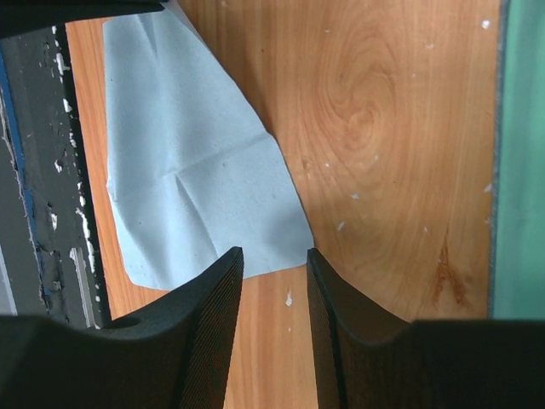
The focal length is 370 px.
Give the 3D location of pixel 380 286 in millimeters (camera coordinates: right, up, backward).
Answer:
(43, -33, -143)

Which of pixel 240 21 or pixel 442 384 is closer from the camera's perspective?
pixel 442 384

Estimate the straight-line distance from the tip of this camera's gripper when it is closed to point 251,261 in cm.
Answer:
2.8

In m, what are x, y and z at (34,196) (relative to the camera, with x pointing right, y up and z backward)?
(-0.167, 0.006, -0.263)

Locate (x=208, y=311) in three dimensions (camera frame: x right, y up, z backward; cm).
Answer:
(-1.5, -2.5, -8.6)

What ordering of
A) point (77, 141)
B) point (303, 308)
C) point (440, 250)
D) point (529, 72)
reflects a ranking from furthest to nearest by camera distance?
point (77, 141) > point (303, 308) > point (440, 250) > point (529, 72)

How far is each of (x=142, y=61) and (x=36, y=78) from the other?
98 millimetres

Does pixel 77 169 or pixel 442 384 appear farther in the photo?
pixel 77 169

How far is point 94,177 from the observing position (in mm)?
221

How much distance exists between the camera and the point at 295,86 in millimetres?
139

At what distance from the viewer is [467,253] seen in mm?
123

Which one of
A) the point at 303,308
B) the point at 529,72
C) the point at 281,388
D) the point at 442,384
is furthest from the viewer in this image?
the point at 281,388

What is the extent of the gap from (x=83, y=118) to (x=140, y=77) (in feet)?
0.188

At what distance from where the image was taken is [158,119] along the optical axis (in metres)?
0.179

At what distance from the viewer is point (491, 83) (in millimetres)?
106

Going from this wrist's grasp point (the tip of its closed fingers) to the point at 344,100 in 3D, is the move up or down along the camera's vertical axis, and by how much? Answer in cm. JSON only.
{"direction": "up", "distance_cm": 5.6}

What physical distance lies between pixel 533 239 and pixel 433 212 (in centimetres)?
3.0

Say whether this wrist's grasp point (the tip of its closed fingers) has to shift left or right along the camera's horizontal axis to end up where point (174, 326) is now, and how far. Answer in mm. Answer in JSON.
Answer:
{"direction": "left", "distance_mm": 17}

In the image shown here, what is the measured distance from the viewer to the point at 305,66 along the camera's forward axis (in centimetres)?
13.5

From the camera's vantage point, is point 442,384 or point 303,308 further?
point 303,308

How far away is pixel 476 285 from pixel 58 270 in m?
0.277

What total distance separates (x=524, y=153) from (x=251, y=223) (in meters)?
0.108

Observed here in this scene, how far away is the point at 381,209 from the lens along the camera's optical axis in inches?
5.31

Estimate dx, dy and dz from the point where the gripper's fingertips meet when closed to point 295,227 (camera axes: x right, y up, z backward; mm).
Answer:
(10, 9, -7)

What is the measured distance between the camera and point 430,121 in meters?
0.118

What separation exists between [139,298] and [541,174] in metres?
0.216

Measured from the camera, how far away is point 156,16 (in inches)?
6.18
